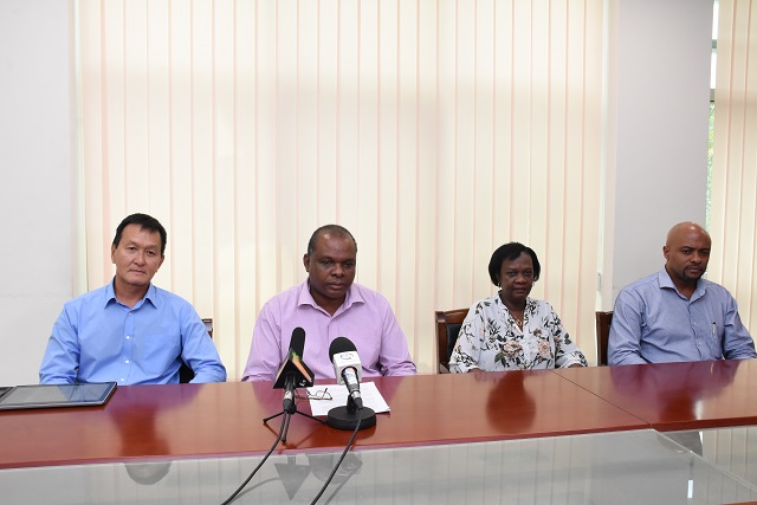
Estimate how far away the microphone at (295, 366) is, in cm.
164.1
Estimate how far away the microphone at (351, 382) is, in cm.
163.3
